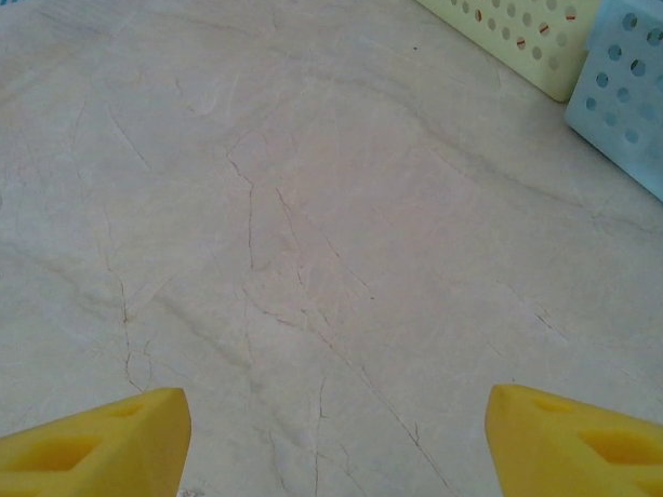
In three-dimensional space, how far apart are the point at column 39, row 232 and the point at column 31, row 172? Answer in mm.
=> approx. 59 millimetres
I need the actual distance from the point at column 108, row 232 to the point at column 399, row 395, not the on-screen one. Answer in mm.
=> approx. 184 millimetres
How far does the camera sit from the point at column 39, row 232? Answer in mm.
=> approx. 247 millimetres
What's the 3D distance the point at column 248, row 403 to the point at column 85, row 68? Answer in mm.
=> approx. 321 millimetres
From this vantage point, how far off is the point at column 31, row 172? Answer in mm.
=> approx. 279 millimetres
